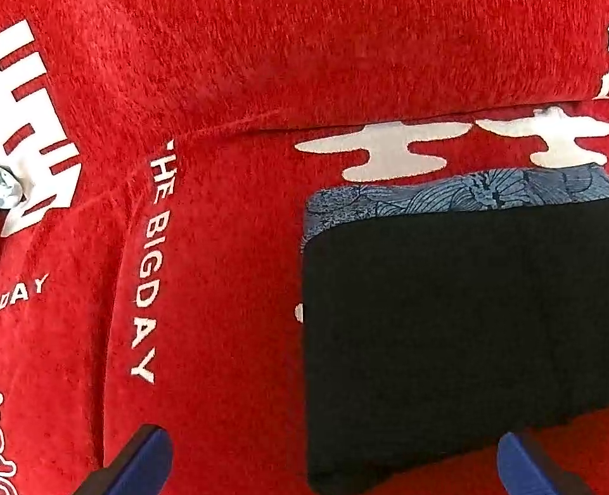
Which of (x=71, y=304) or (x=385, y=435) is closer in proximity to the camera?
(x=385, y=435)

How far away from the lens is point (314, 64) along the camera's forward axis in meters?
0.345

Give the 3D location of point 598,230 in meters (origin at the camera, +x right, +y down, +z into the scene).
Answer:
(0.213, -0.023, 0.230)

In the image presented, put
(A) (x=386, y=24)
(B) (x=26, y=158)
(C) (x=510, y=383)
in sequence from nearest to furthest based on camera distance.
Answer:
(C) (x=510, y=383)
(A) (x=386, y=24)
(B) (x=26, y=158)

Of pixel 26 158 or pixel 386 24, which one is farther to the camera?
pixel 26 158

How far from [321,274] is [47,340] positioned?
1.144 feet

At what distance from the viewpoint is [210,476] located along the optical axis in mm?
287

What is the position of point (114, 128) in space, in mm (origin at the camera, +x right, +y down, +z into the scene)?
(-229, -151, 425)

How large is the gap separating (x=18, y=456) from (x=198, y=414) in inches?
10.87

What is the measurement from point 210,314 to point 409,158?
235mm

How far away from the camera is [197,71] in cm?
35.7

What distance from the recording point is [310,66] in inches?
13.67

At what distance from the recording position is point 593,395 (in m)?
0.192

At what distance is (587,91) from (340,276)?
340 mm

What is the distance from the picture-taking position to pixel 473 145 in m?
0.356

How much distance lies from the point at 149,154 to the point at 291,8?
9.36 inches

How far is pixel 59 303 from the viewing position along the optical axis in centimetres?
40.5

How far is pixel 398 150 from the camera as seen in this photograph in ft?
1.212

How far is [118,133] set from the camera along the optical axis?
43.0 centimetres

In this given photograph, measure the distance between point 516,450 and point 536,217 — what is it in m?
0.206

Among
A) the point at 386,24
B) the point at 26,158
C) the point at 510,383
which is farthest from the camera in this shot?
the point at 26,158

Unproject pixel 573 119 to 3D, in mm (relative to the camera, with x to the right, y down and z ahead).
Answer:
(289, -157, 346)

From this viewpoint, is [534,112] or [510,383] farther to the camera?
[534,112]
